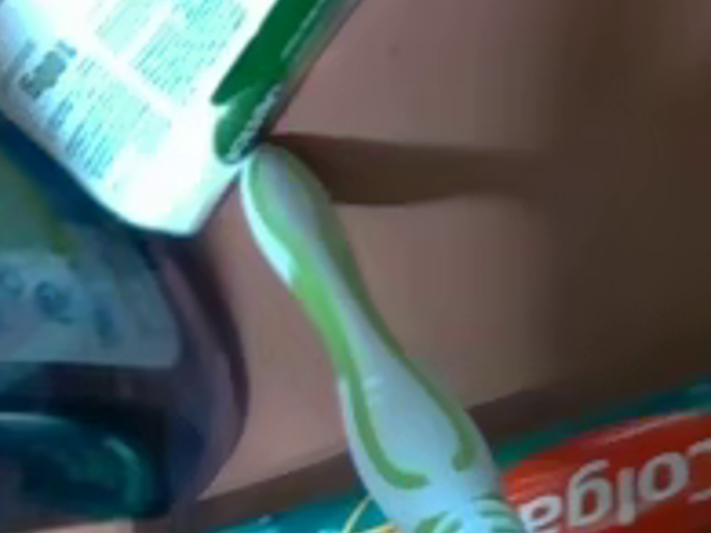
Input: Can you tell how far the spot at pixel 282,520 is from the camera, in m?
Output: 0.194 metres
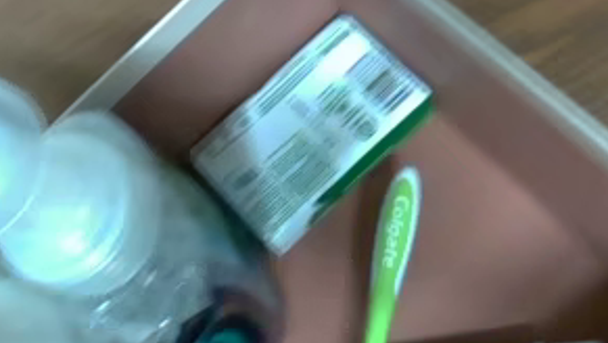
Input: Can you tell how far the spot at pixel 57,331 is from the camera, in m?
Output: 0.180 metres
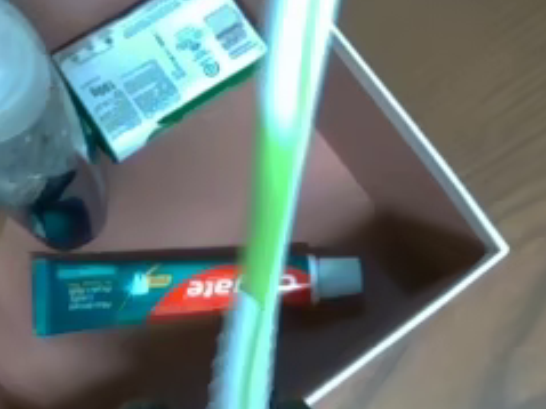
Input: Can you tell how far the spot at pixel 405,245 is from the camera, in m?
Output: 0.348 metres
